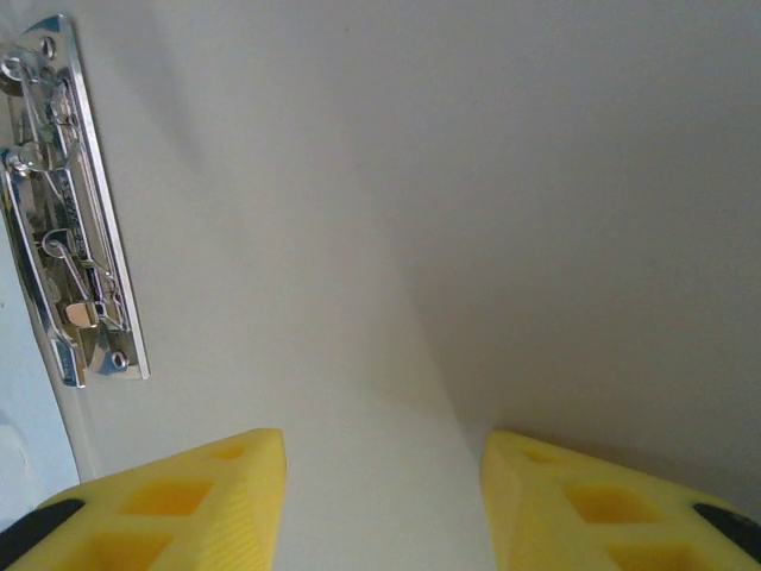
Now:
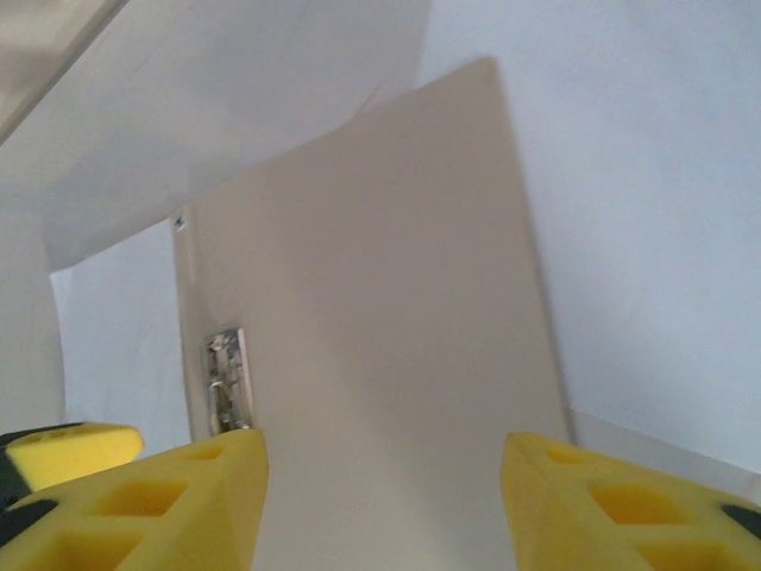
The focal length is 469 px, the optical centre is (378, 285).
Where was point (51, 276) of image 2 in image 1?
out of view
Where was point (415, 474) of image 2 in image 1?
hidden
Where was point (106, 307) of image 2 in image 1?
out of view
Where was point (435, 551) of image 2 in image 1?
out of view
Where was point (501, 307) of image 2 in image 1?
out of view
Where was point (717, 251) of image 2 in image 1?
out of view
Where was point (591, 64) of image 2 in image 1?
out of view
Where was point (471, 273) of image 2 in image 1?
out of view
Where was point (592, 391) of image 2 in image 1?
out of view
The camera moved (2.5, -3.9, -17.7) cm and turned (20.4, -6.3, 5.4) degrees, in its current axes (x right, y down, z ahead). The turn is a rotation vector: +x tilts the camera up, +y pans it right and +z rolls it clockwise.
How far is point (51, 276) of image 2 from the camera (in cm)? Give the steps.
In image 1: out of view, so can't triangulate
Estimated depth: about 49.9 cm
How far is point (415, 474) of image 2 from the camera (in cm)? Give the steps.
In image 1: hidden, so can't triangulate
Estimated depth: about 24.5 cm
